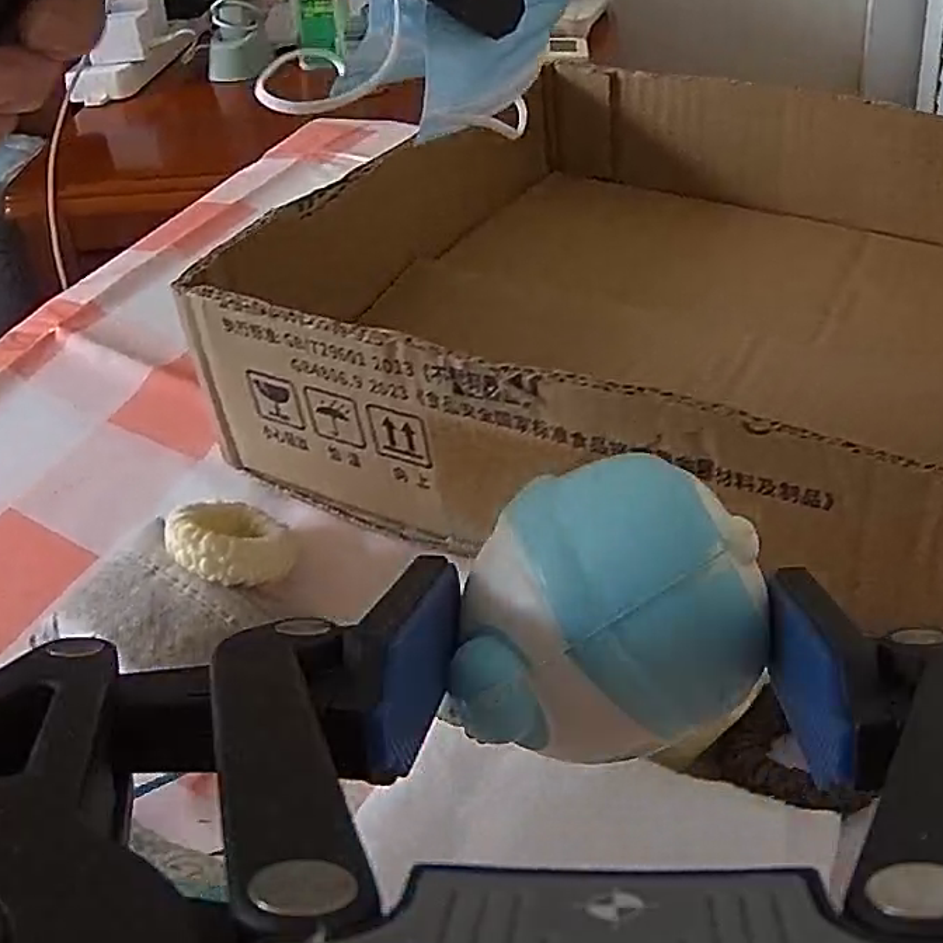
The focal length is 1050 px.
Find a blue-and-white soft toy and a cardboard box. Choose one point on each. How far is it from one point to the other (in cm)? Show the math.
Blue-and-white soft toy: pixel (615, 594), depth ~ 12.1 cm
Cardboard box: pixel (771, 289), depth ~ 43.6 cm
Difference in the image plane ~ 8.4 cm
Depth difference = 43.6 - 12.1 = 31.5 cm
Straight-line distance = sqrt(difference in the image plane**2 + depth difference**2) = sqrt(8.4**2 + 31.5**2) = 32.6 cm
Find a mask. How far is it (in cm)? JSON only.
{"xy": [475, 80], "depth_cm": 26.9}
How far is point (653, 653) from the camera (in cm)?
12.0
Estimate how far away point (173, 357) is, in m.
0.424
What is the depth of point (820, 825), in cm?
22.8
